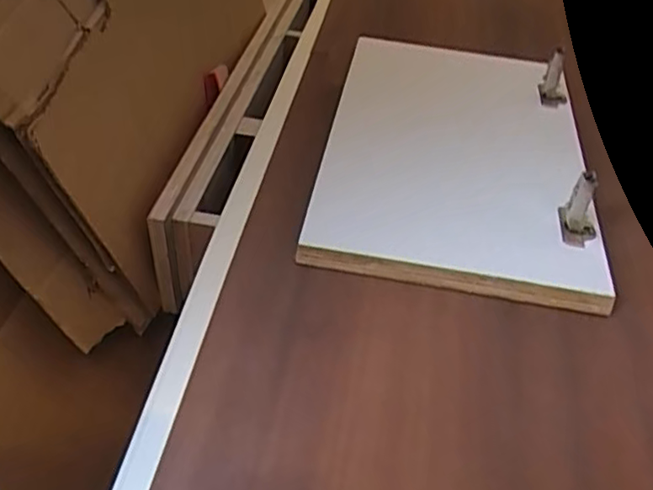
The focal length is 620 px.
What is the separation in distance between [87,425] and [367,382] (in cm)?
35.5

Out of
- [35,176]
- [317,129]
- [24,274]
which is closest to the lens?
[35,176]

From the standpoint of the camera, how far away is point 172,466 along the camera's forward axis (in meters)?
0.50

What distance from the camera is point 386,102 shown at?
84.8cm

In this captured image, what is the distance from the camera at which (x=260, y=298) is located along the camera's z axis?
2.000ft

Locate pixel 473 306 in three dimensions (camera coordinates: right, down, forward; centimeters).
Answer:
(14.6, 6.1, 61.6)

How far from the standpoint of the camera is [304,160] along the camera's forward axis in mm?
761

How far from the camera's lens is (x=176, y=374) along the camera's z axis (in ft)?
1.79

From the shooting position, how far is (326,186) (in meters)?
0.72

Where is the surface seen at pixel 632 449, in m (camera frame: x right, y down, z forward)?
(0.259, 0.173, 0.525)

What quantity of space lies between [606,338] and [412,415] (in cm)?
21.4

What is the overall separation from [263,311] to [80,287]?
8.28 inches

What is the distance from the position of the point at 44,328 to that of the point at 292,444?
1.019ft

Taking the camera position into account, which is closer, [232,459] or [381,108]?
[232,459]

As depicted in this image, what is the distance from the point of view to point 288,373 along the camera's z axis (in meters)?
0.56

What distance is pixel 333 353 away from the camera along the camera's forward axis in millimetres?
571

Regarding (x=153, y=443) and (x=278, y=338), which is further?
(x=278, y=338)

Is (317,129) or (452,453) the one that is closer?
(452,453)

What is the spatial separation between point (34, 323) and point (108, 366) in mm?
99

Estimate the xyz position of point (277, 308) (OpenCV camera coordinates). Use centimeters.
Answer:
(-4.8, 6.2, 60.6)

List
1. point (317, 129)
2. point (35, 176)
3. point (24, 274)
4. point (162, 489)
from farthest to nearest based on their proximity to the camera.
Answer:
point (317, 129), point (24, 274), point (35, 176), point (162, 489)

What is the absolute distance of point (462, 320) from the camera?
0.60 meters

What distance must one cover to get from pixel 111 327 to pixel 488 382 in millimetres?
397
